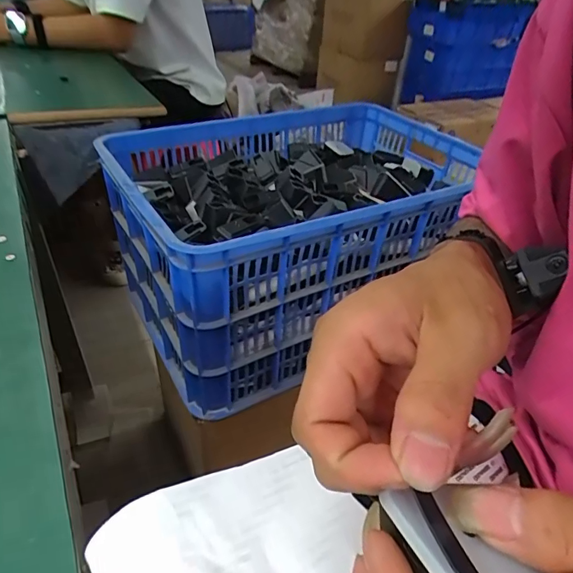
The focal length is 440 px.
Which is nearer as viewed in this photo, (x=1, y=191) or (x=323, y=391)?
(x=323, y=391)

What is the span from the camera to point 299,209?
0.690 m

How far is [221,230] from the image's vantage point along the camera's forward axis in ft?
1.916

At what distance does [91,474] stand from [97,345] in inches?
16.44

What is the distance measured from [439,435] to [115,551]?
0.156m

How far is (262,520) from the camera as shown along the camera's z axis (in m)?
0.234

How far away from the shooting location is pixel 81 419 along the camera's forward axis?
107.5 centimetres

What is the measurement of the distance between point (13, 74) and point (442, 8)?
230.0cm

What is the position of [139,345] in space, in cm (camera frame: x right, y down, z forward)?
(-45.5, 18.3, 136.8)

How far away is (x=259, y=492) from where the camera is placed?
248 millimetres

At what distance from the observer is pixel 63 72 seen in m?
0.945

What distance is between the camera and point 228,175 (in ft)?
2.337

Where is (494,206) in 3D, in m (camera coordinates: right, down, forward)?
(0.161, -0.062, 0.343)

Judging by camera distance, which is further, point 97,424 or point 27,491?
point 97,424

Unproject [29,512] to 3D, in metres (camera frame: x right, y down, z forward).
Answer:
(-0.127, 0.112, 0.219)

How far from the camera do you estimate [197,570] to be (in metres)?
0.193

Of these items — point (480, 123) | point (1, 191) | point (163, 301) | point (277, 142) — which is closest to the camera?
point (1, 191)

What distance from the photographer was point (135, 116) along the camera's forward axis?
79.9cm

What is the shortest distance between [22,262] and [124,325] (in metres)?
1.071

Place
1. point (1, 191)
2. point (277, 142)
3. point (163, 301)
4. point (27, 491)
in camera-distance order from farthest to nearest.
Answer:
point (277, 142)
point (163, 301)
point (1, 191)
point (27, 491)

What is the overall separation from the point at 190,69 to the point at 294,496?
1367mm

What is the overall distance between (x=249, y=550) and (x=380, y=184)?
61.0 cm

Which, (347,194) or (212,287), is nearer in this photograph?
(212,287)
